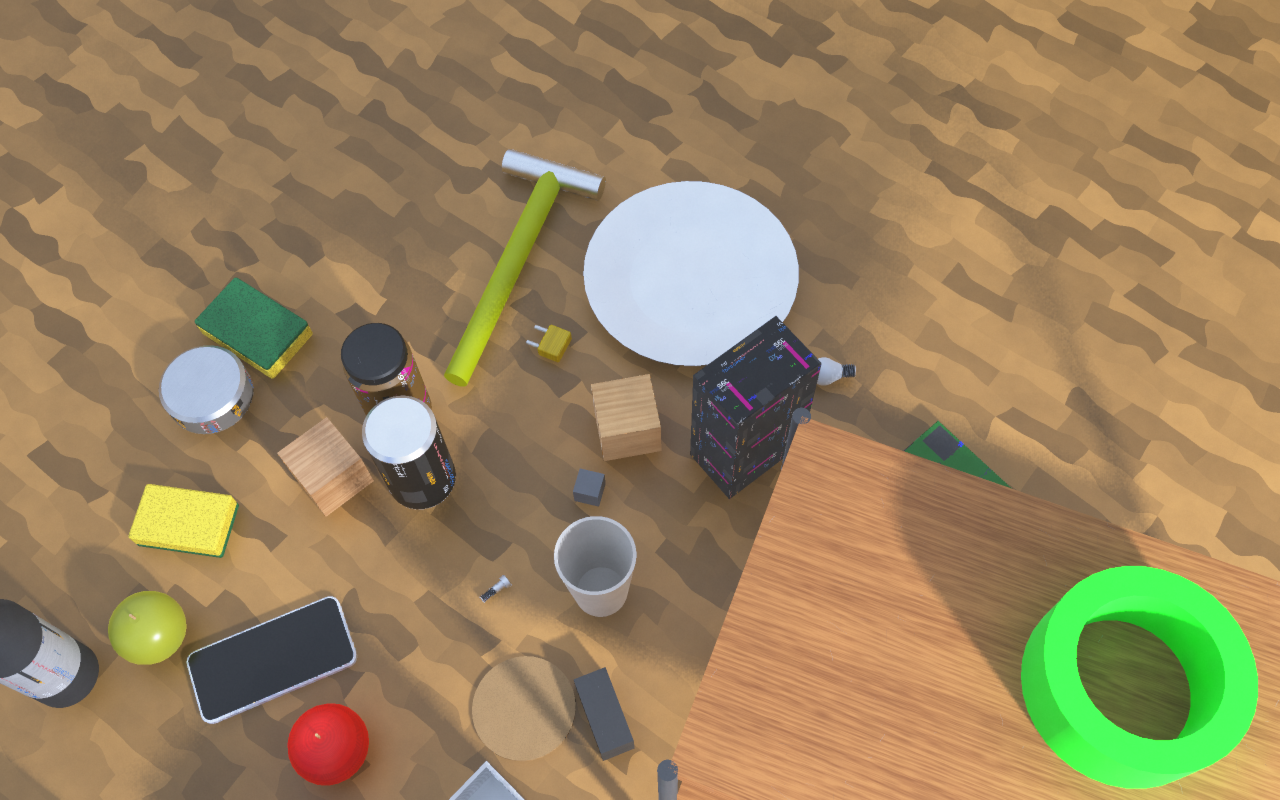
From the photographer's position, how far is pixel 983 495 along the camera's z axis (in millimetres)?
749

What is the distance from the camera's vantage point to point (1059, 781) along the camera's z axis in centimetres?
67.8

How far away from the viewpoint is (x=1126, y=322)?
4.200 ft

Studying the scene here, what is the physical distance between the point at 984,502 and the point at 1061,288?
623 millimetres

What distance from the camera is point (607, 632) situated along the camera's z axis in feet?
3.781

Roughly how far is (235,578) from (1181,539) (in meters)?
0.888

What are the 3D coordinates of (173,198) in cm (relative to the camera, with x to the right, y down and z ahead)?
(-50.7, -21.9, 137.0)

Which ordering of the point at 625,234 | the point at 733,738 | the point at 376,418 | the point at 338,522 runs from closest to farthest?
the point at 733,738, the point at 376,418, the point at 338,522, the point at 625,234

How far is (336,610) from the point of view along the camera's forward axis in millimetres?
1158

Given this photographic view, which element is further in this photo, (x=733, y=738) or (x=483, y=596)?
(x=483, y=596)

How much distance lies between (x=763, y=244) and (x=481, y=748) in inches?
22.77

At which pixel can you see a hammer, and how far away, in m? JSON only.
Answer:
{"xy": [518, 249], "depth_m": 1.304}

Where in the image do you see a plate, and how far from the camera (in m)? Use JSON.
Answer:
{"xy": [689, 271], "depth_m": 1.312}

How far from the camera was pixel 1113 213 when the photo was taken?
52.63 inches

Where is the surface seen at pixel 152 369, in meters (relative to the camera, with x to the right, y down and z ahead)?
(-0.495, -0.031, 1.280)

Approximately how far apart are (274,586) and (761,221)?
61.0 cm

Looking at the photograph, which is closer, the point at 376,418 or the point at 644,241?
the point at 376,418

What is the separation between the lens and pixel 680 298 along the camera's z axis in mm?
1298

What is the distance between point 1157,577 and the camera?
676 millimetres
